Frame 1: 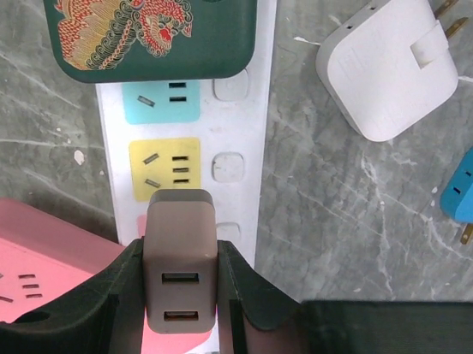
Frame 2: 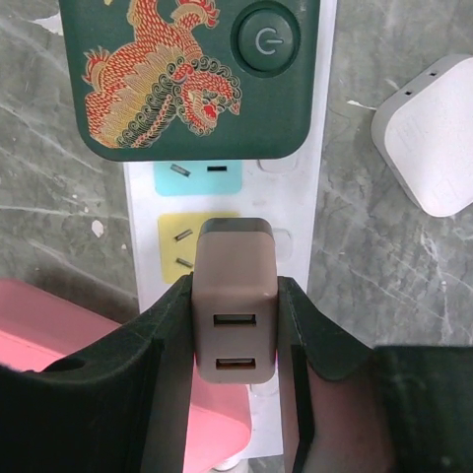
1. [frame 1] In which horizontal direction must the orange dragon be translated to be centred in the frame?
right
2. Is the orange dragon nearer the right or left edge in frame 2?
left
